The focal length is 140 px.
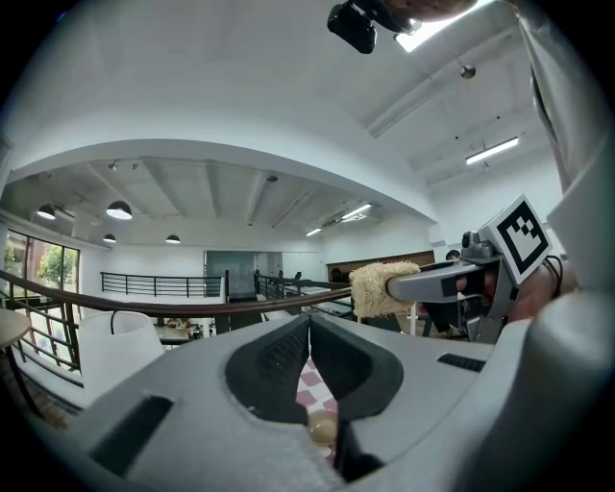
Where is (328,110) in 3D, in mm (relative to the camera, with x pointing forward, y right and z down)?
(1650, 310, -1914)

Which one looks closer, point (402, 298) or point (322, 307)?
point (402, 298)

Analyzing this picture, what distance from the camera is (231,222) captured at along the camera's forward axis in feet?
19.570

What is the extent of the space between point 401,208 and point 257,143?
2476 millimetres

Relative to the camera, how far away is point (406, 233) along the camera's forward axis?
4.250m

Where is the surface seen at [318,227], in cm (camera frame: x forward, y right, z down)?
(672.8, 55.6, -75.4)

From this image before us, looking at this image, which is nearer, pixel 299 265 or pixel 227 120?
pixel 227 120

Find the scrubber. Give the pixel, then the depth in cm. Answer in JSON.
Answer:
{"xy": [383, 289], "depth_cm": 16.5}

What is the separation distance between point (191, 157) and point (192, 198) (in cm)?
415.8

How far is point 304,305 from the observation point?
3.439ft

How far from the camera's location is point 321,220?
6.446 meters

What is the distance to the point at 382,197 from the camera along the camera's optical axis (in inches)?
76.00

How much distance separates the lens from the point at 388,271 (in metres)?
0.168

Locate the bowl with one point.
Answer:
(321, 430)

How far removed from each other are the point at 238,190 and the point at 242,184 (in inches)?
15.51

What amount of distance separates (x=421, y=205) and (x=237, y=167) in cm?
437.0

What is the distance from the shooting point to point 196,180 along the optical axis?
320.0 cm

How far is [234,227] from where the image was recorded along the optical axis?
6020 mm

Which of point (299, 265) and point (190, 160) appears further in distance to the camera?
point (299, 265)
